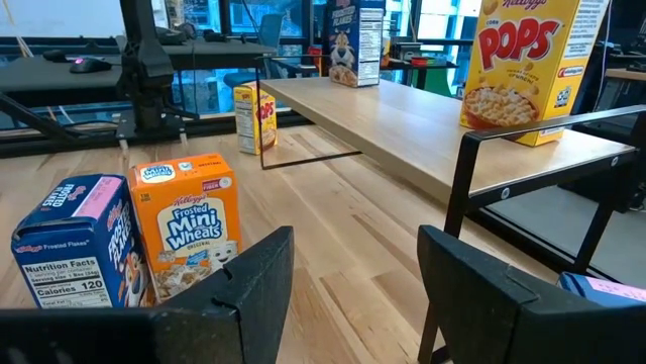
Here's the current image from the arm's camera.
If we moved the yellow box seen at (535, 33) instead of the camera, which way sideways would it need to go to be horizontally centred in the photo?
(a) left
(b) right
(a)
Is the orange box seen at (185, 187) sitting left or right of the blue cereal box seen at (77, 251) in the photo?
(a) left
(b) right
(b)
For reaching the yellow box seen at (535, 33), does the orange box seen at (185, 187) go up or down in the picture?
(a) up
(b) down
(a)
